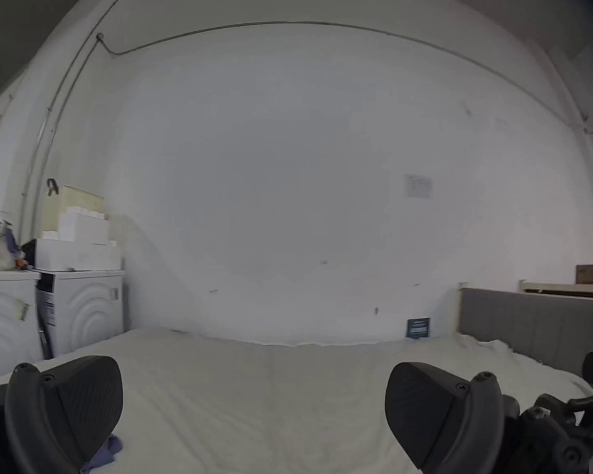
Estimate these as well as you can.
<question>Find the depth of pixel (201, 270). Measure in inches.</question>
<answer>52.1</answer>
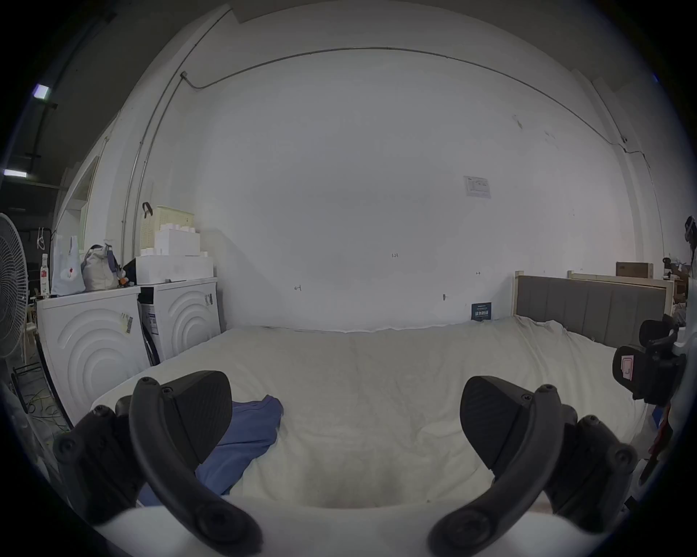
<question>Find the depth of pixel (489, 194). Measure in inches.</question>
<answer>48.3</answer>
